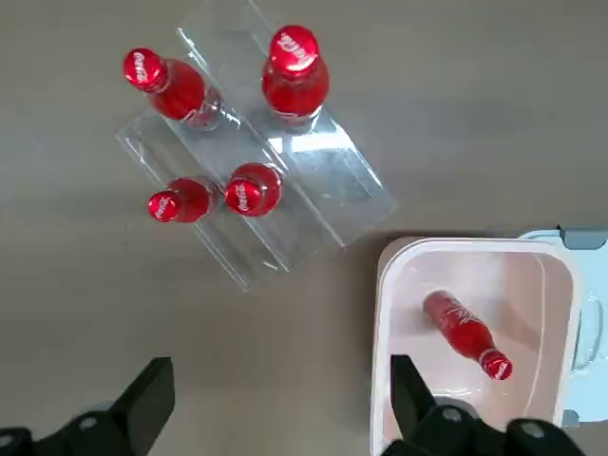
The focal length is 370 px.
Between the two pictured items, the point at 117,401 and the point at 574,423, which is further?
the point at 574,423

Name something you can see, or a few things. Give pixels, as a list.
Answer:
- clear plastic rack (323, 176)

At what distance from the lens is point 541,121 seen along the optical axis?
522mm

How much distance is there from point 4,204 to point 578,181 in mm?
846

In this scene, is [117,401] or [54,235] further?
[54,235]

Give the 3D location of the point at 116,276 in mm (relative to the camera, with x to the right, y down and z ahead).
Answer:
(-289, 72, 559)

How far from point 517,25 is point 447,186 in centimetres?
23.4

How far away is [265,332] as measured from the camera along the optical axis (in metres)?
0.578

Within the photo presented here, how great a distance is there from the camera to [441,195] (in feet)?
1.780

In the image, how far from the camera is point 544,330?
0.470 metres

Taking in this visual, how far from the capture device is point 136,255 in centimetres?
55.4

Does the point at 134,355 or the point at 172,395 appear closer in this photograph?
the point at 172,395

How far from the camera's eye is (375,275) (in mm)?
565

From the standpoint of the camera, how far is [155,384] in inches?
4.85

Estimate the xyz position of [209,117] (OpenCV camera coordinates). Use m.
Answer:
(-0.102, -0.120, 0.392)

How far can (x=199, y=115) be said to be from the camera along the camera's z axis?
35.6cm

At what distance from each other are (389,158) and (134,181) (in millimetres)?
373

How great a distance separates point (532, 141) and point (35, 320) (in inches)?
31.30
